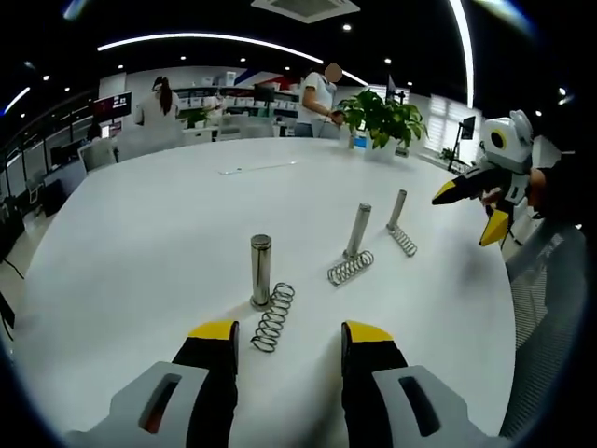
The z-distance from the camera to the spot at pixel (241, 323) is 125 millimetres.
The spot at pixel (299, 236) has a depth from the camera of 224 millimetres.
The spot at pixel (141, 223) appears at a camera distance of 213 millimetres.
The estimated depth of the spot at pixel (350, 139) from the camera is 912 millimetres.
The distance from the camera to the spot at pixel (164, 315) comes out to 116 millimetres.
